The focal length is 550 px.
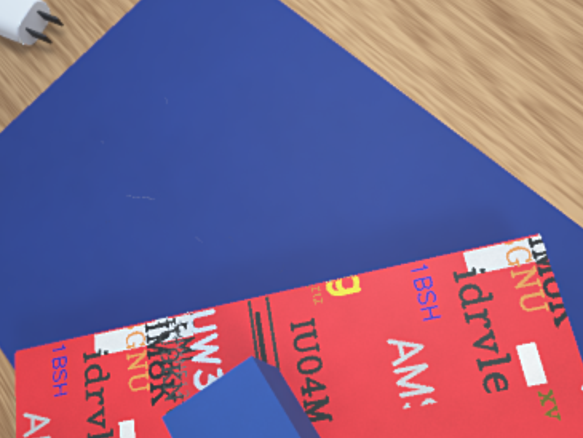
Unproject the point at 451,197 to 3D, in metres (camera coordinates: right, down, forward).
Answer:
(0.072, -0.009, 0.249)

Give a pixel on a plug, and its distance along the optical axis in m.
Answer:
[13, 15], 0.332 m

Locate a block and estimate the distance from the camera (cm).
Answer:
[241, 435], 17.0 cm

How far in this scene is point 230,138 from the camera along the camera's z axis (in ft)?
0.940

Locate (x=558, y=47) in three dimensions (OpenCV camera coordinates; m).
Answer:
(0.123, -0.078, 0.266)

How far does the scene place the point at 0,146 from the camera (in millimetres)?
319

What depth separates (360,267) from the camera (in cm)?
24.6

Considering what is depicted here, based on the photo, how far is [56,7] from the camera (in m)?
0.350

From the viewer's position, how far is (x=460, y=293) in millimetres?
207

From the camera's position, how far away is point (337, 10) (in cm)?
30.1

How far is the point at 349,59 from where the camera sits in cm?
28.8

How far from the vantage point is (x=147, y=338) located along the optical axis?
0.750ft

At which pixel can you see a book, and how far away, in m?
(360, 370), 0.205 m
